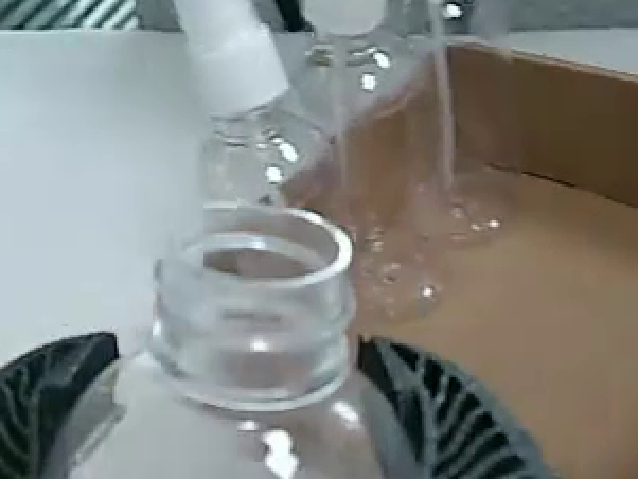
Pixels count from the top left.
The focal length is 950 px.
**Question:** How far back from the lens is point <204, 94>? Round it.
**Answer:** ~25 cm

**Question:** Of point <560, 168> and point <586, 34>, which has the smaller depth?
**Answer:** point <560, 168>

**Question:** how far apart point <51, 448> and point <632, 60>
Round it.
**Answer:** ~38 cm

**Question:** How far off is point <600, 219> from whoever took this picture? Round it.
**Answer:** ~36 cm

